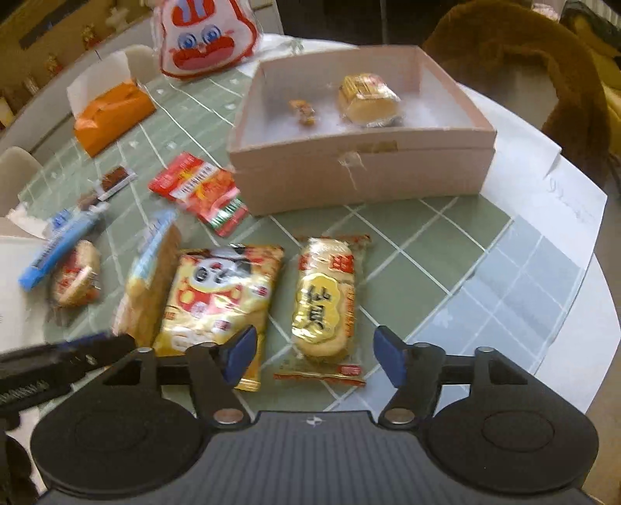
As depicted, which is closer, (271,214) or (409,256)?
(409,256)

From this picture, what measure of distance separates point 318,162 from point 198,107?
323 millimetres

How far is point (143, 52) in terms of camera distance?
2.229 feet

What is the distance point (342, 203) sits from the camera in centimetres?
23.1

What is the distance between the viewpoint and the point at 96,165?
14.81 inches

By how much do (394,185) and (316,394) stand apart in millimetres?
162

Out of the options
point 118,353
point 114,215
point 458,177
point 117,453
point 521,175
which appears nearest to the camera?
point 117,453

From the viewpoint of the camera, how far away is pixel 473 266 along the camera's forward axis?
0.190 m

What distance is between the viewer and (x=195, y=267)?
0.209 metres

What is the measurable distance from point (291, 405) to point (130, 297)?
0.459 ft

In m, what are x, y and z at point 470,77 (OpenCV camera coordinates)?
(0.368, -0.436, 0.504)

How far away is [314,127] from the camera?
295mm

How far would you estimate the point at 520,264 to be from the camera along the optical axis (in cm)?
18.4

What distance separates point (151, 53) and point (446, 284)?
1127 millimetres

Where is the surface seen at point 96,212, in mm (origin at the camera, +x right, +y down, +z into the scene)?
(-263, -61, 273)

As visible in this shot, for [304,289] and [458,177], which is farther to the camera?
[458,177]

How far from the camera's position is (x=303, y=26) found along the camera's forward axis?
192.7 cm

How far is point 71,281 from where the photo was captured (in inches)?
8.83

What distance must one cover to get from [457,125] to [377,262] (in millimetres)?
158

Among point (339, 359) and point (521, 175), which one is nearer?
point (339, 359)

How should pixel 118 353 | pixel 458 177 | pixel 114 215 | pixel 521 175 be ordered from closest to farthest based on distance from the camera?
pixel 118 353 → pixel 458 177 → pixel 521 175 → pixel 114 215

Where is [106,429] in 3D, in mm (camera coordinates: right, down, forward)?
(-45, 36, 43)

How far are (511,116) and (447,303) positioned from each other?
0.908 ft
